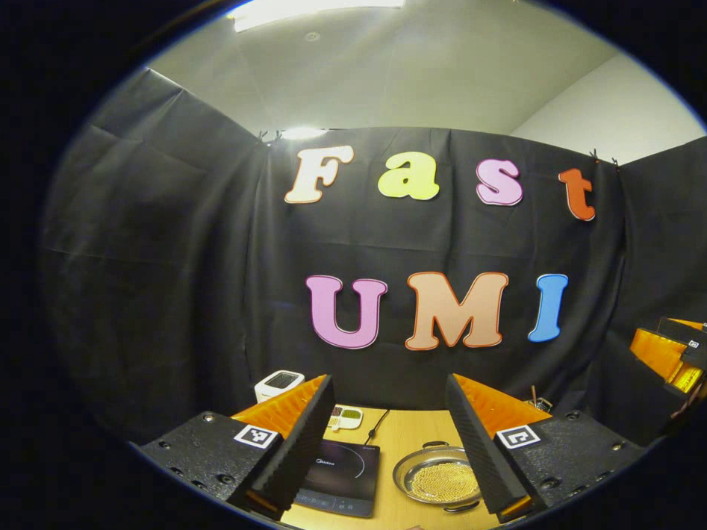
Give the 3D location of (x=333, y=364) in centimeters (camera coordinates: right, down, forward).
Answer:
(-8.7, 41.7, 81.7)

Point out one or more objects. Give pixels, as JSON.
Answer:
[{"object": "pot", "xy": [438, 479]}, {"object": "induction cooktop", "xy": [338, 474]}]

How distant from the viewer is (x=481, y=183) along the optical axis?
27.85 inches

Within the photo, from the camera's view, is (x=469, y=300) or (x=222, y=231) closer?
(x=469, y=300)

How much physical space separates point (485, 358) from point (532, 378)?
235 mm

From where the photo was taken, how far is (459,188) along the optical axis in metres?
0.732

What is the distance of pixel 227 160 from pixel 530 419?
3.607 feet

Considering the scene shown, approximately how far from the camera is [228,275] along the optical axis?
0.873 m

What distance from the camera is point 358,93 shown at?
1315 mm

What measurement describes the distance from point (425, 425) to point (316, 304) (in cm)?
63.1

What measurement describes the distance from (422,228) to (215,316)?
0.847 meters

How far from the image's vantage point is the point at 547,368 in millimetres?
586

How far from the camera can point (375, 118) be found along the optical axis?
132.9cm

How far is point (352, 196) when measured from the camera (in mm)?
836

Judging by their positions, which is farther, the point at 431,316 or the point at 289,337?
the point at 289,337

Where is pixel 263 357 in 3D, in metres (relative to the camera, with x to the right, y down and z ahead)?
(-0.393, 0.436, 0.892)

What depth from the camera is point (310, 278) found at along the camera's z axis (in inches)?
33.34

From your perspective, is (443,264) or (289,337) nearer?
(443,264)
